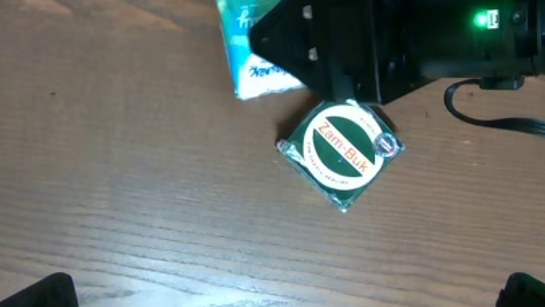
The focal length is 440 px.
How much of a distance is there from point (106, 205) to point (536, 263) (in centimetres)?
32.3

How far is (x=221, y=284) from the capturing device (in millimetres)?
308

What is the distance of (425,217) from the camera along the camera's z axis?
32.1 cm

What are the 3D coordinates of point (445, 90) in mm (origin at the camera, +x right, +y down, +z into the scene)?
(128, -47, 317)

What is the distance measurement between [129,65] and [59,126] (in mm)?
62

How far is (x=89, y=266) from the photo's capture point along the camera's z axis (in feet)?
0.98

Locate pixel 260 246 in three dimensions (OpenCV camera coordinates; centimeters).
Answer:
(-0.8, 6.5, 31.0)

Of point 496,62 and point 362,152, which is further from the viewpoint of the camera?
point 362,152

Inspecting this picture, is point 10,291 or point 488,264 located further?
point 488,264

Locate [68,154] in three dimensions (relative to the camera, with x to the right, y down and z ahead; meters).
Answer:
(-0.137, 0.001, 0.297)

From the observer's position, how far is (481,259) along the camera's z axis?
32.5 cm

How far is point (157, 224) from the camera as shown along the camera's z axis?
30.3cm

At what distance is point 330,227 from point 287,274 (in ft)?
0.15

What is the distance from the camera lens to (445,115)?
0.32 meters

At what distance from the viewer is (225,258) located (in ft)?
1.01

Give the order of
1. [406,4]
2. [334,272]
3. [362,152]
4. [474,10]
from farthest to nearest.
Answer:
1. [334,272]
2. [362,152]
3. [406,4]
4. [474,10]

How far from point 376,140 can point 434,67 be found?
99 mm

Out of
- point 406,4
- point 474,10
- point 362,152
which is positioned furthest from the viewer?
point 362,152

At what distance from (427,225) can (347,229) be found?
0.06 m

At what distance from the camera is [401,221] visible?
0.32 m

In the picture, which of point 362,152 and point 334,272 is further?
point 334,272

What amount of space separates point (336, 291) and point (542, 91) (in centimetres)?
22.0

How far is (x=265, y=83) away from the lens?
0.920ft
